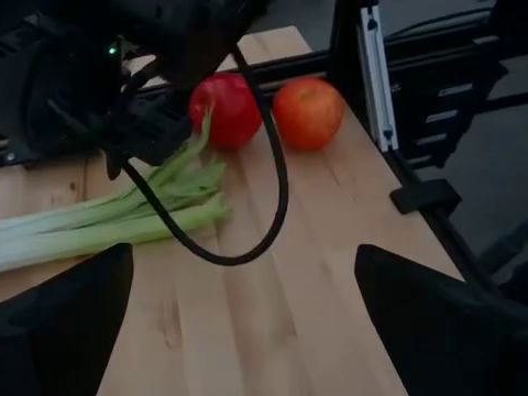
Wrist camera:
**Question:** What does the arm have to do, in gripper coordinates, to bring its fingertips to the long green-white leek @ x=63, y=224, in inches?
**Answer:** Shift 6.3 in left, 3.3 in down and 8.5 in forward.

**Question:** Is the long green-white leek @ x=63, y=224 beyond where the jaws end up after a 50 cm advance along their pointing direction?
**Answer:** no

